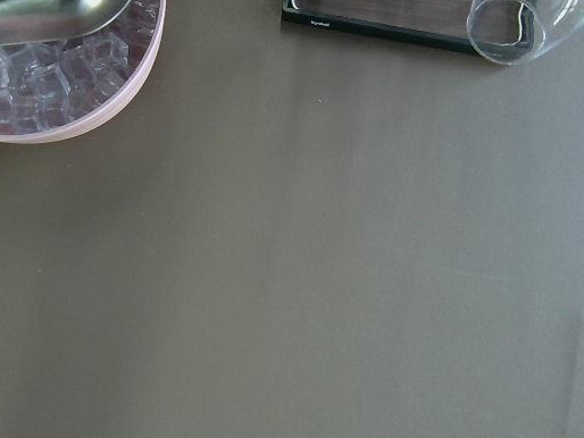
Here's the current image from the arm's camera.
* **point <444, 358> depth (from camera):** 424 millimetres
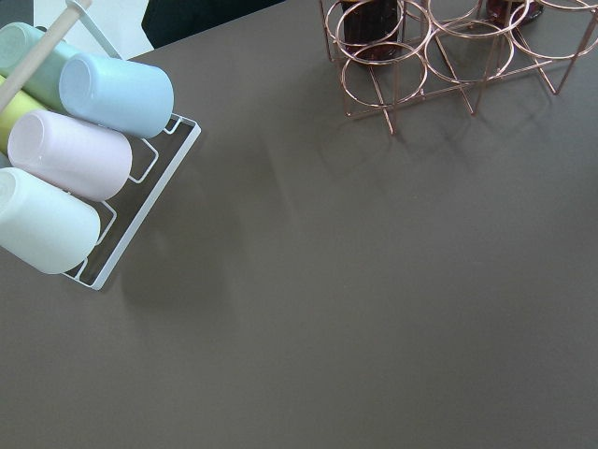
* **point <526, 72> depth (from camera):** 486 millimetres
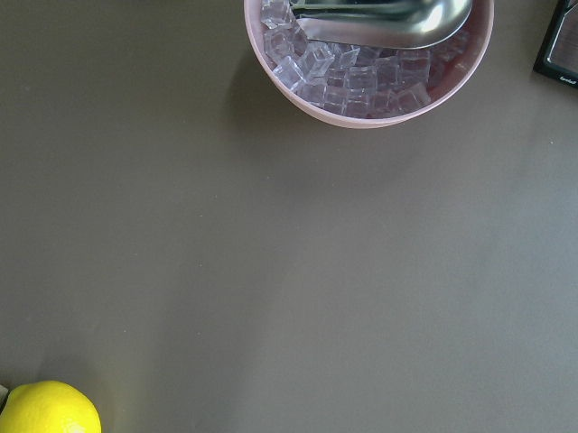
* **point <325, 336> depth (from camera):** 394 millimetres
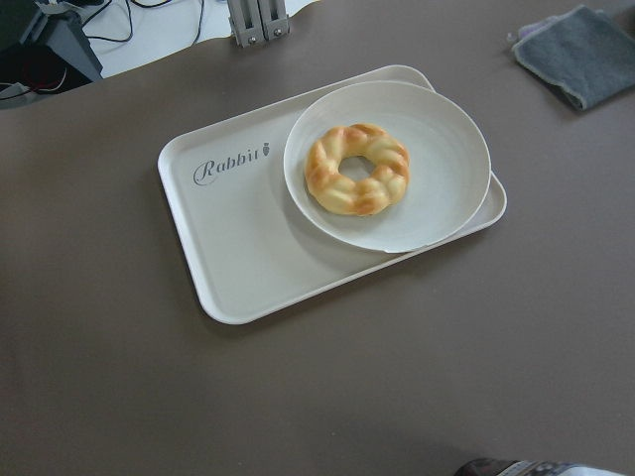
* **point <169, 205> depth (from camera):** 466 millimetres
